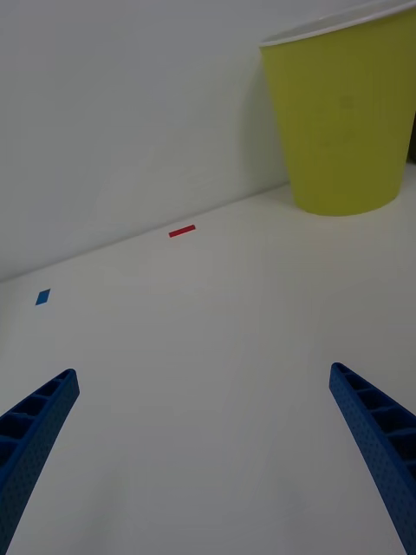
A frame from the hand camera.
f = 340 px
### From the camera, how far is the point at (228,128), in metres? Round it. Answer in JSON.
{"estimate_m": 0.55}

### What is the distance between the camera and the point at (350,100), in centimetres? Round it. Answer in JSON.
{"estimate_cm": 38}

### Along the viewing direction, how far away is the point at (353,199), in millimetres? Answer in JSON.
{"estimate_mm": 469}

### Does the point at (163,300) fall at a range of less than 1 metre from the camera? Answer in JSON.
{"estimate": true}

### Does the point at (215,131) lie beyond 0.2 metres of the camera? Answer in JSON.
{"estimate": true}

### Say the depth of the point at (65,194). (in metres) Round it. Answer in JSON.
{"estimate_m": 0.55}

